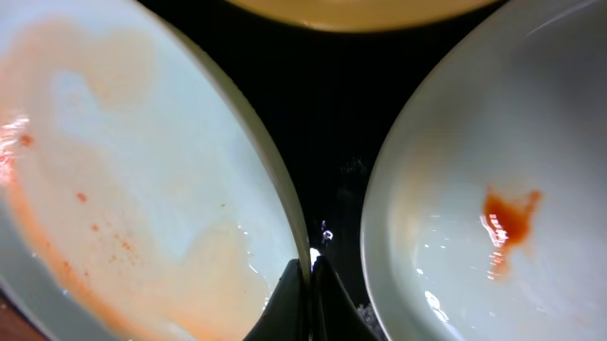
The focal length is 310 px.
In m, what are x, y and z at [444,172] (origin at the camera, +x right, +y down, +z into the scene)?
(0.052, 0.001, 0.111)

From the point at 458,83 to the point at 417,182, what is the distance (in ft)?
0.12

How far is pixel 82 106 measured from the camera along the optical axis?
0.406 ft

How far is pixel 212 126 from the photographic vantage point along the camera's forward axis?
0.11 meters

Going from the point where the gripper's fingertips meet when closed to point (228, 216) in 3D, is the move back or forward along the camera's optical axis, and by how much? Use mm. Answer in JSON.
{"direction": "forward", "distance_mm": 25}

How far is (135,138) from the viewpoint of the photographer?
4.86 inches

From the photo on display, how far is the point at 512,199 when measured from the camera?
0.11 meters

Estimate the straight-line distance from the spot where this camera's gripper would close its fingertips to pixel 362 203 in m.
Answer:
0.05

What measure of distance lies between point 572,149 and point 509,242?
0.04 metres

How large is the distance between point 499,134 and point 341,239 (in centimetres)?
7.2

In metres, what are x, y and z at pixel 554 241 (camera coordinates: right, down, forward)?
(0.091, 0.026, 0.109)

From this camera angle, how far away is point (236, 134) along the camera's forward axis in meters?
0.11

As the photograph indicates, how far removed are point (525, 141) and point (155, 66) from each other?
0.429ft

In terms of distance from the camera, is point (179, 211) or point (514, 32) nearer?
point (514, 32)

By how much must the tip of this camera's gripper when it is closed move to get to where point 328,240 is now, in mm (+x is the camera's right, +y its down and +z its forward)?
(12, -4, 41)

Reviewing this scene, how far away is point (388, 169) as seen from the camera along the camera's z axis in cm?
11.4

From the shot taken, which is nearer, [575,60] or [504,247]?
[575,60]

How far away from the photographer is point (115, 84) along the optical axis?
0.382ft

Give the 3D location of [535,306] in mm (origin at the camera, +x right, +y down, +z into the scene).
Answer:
(91, 53, 118)

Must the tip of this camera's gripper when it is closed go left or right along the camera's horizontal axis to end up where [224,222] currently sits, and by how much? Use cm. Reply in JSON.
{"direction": "left", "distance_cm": 3.0}

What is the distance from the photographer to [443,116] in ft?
0.34

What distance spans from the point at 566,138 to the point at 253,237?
11.2 centimetres

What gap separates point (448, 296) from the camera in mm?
126

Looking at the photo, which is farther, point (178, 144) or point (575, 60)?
point (178, 144)

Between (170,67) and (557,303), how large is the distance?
167mm
